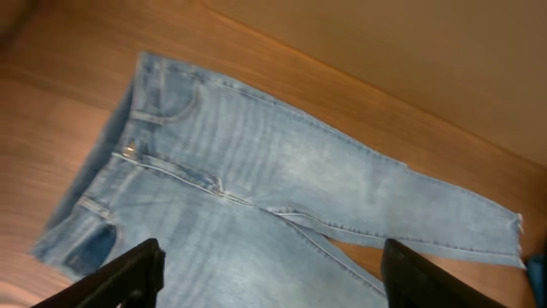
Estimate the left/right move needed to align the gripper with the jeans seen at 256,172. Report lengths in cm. Left by 3.2 cm
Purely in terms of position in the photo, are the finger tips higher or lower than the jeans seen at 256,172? Lower
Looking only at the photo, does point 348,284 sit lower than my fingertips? Yes
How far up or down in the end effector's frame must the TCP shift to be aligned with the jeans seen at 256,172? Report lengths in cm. Down by 18.2 cm
